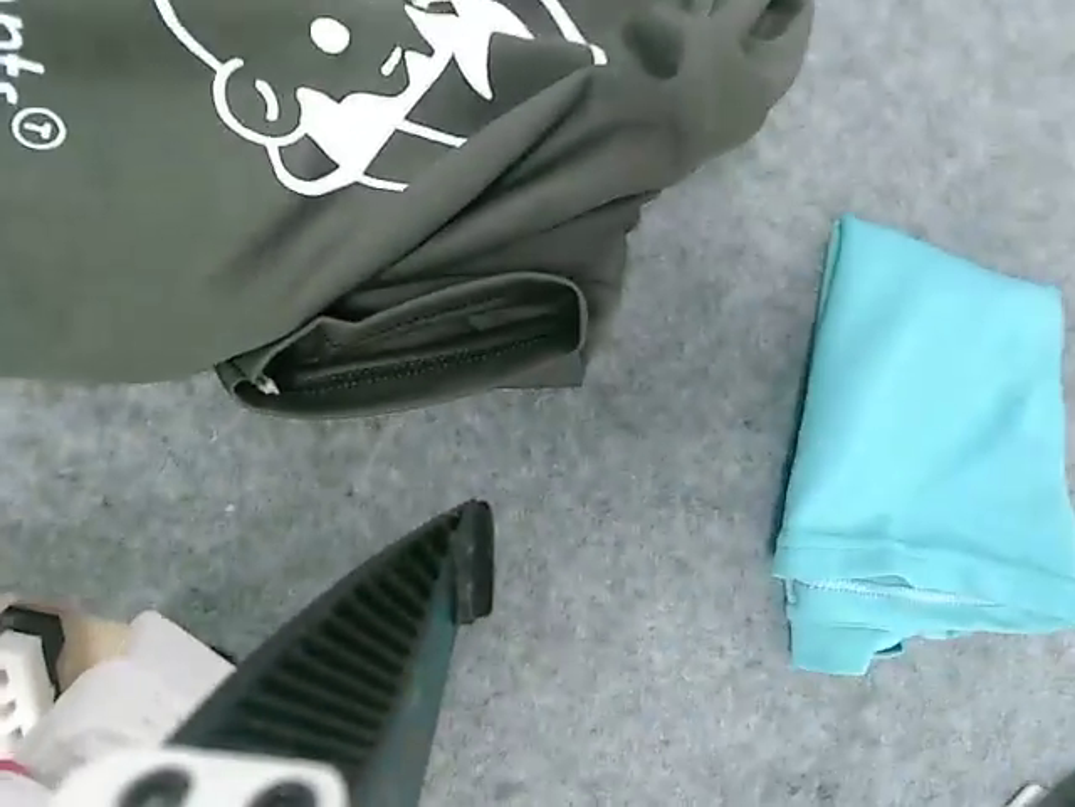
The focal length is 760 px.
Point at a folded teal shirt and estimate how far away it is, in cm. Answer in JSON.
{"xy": [933, 473], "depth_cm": 31.5}
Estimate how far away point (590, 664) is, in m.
0.290
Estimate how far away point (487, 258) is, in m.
0.248
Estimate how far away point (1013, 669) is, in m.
0.379
